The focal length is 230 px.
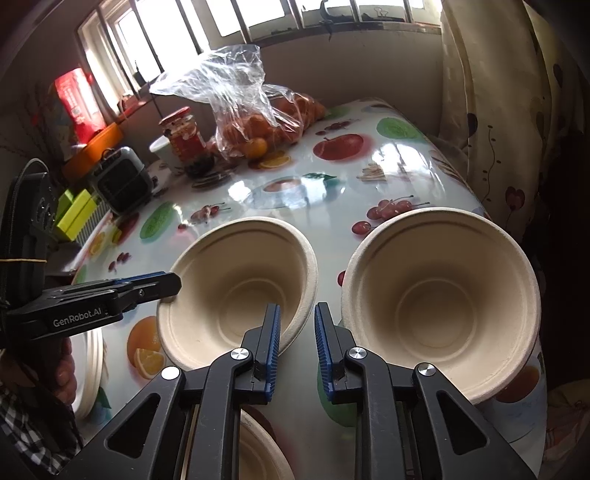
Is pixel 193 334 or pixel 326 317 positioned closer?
pixel 326 317

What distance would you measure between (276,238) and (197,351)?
10.7 cm

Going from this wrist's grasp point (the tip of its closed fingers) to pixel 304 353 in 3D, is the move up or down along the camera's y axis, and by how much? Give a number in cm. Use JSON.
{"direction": "down", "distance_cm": 4.0}

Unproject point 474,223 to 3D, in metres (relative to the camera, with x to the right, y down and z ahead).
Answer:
(0.126, -0.020, 0.122)

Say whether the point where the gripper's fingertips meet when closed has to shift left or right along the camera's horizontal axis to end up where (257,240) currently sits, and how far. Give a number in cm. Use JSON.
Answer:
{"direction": "left", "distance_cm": 3.1}

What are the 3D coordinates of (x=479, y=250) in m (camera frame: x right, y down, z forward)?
(0.132, 0.000, 0.121)

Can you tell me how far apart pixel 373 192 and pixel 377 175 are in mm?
32

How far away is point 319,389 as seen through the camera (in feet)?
0.452

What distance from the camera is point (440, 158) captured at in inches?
9.64

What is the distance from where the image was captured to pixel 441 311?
13.8 centimetres

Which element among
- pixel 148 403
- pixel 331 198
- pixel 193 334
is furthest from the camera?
pixel 331 198

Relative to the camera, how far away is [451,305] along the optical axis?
0.450 ft

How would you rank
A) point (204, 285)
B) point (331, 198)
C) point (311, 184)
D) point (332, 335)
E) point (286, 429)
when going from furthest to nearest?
1. point (311, 184)
2. point (331, 198)
3. point (204, 285)
4. point (286, 429)
5. point (332, 335)

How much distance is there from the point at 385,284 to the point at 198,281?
15.4cm

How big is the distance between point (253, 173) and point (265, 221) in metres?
0.196

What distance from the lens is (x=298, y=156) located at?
0.340m

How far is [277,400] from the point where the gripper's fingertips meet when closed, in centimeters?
7.4

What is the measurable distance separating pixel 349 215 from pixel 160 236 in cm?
27.3

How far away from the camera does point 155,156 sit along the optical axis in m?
0.652

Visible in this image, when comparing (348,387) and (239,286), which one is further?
(239,286)

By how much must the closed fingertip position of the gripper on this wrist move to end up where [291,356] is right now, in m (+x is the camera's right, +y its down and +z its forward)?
(-0.004, 0.043, 0.030)

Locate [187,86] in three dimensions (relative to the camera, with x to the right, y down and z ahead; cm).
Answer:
(-21.7, -33.2, 33.2)

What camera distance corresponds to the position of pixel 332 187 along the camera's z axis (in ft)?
0.875

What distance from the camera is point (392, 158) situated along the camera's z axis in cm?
26.5

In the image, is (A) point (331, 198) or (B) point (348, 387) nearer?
(B) point (348, 387)

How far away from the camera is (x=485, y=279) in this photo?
119 millimetres

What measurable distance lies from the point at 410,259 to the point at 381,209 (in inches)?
3.33
